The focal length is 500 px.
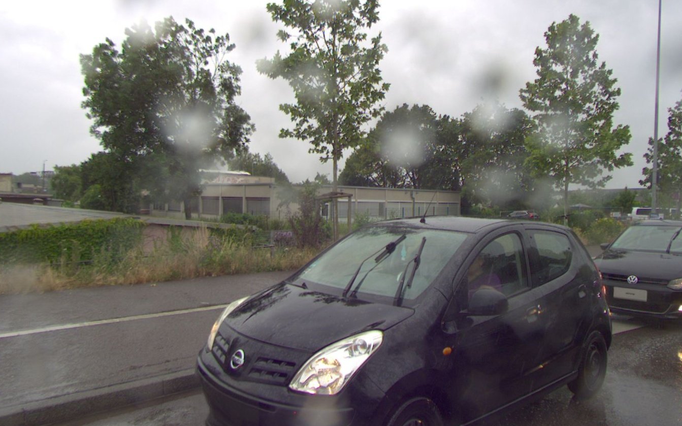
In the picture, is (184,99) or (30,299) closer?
(30,299)

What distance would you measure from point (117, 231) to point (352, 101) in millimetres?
11386

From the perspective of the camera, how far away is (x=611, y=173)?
1988cm

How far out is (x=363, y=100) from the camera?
12616mm

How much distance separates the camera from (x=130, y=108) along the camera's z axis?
31.9m

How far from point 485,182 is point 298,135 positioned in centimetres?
5237

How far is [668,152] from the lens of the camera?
2874 centimetres

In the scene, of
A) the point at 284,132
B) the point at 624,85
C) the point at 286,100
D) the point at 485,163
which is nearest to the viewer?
the point at 284,132

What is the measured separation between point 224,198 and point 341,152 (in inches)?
1652

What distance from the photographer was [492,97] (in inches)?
2634

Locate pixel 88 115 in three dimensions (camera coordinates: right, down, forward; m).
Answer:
(-17.62, -6.53, 34.48)

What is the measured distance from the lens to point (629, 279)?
278 inches

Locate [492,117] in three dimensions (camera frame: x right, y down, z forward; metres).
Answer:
(20.62, -12.59, 69.60)

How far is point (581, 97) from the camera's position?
20666mm

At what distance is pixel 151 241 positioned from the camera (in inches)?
784

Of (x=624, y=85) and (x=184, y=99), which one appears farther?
(x=184, y=99)

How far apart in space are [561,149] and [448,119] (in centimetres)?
5544

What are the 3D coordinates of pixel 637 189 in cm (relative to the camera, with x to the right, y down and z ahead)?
(3980, -302, 6941)

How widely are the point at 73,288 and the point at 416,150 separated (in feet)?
233

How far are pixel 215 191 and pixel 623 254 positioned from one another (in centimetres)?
5077

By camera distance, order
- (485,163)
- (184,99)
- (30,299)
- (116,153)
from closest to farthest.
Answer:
(30,299)
(116,153)
(184,99)
(485,163)

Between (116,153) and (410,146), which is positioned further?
(410,146)

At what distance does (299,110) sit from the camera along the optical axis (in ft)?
42.9
